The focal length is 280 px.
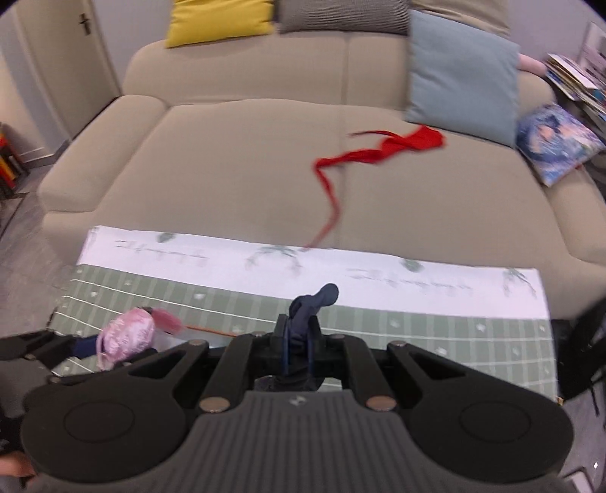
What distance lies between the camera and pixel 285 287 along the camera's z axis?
0.538 metres

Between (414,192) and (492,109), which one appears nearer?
(414,192)

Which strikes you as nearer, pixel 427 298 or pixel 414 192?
pixel 427 298

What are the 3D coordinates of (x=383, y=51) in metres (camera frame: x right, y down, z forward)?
(0.297, -0.711, 0.768)

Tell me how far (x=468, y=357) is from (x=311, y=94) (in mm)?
945

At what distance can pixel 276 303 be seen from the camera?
52.2 centimetres

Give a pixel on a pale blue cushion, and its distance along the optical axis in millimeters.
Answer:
(462, 72), 661 millimeters

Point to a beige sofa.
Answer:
[235,159]

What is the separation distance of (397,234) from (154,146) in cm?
81.0

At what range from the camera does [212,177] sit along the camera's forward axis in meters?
0.710

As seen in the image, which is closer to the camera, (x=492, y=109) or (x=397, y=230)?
(x=397, y=230)

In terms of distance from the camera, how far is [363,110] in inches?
33.72

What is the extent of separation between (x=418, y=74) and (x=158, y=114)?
3.212 ft

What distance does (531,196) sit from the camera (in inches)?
25.34

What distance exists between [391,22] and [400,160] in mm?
558

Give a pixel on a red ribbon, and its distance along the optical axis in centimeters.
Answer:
(379,152), 68.1 centimeters

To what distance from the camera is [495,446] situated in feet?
0.129

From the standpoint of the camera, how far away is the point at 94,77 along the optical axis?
1.708m

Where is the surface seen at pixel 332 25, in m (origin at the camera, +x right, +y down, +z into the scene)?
(0.119, -0.803, 0.745)

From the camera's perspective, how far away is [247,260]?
57.5 centimetres
